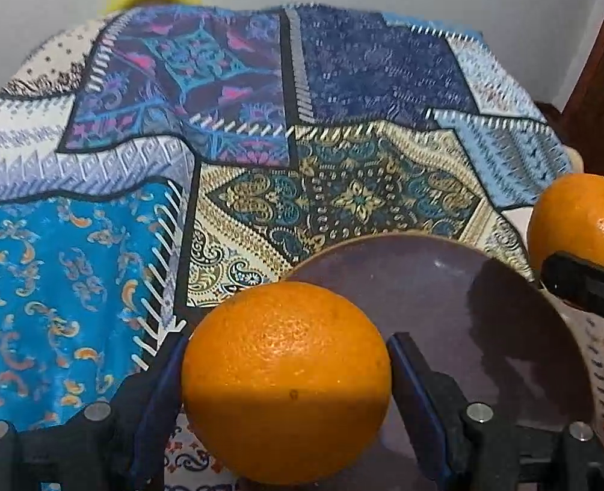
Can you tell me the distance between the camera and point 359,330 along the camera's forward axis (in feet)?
0.32

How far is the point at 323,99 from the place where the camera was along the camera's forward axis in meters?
0.33

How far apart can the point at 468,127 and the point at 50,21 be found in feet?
3.79

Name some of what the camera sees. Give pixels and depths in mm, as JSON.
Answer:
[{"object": "purple plate", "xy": [499, 312], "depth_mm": 190}]

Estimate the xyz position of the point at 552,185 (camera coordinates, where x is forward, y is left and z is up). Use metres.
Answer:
(0.135, -0.111, 0.026)

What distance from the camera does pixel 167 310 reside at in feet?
0.59

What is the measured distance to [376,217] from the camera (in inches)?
10.08

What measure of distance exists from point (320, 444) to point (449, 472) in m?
0.04

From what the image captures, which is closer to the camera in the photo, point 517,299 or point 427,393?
point 427,393

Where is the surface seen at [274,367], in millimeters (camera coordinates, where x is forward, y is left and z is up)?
(86, 7, -30)

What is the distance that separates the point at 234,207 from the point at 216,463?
6.28 inches

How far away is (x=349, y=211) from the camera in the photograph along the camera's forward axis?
0.26m

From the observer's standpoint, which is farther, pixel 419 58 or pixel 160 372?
pixel 419 58

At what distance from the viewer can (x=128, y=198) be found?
211mm

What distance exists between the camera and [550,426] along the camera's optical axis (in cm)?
14.6

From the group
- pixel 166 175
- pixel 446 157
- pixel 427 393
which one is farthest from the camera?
pixel 446 157

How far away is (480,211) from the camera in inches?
10.44

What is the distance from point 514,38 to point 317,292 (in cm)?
182.6
